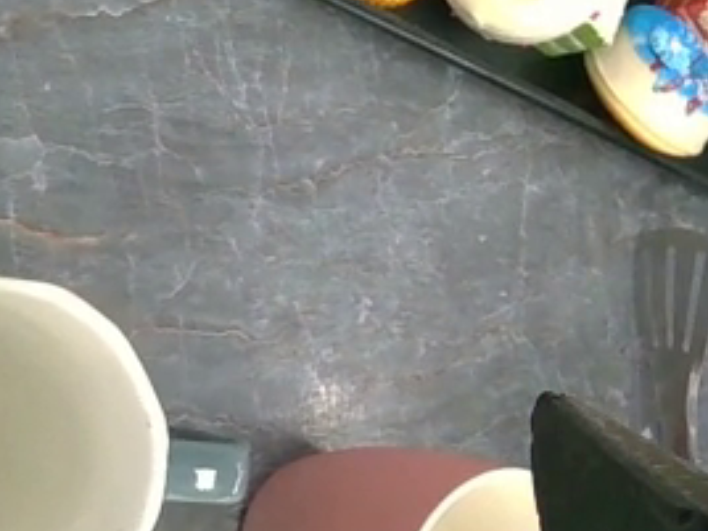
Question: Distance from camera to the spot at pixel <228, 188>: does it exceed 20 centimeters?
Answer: Yes

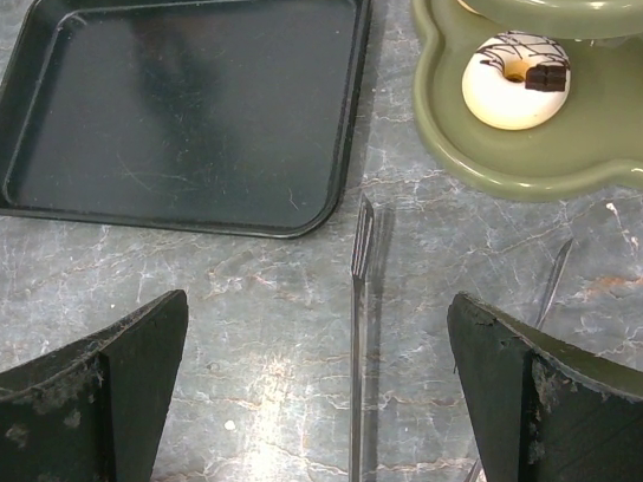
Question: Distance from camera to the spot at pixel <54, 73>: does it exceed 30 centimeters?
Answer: Yes

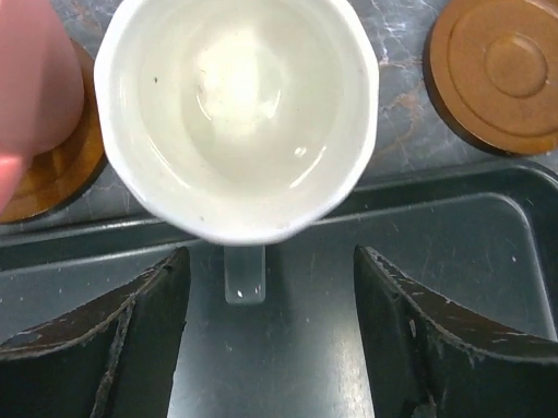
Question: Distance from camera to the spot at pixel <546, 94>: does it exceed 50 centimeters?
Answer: No

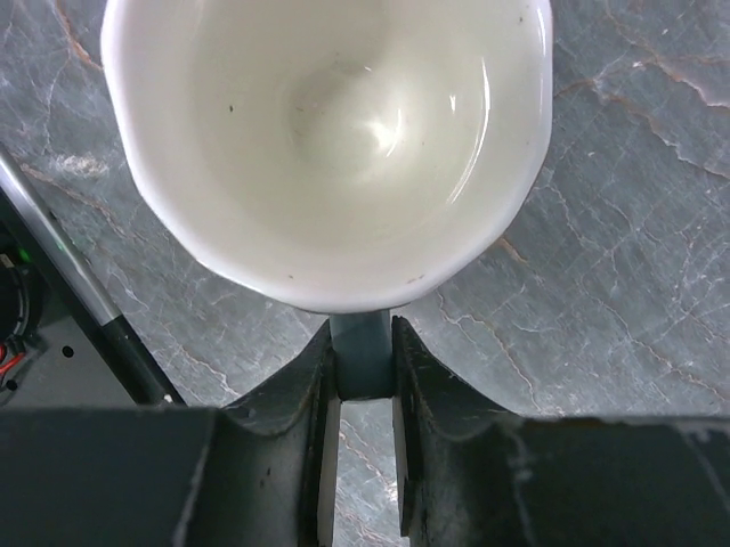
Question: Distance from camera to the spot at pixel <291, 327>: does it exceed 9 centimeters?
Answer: Yes

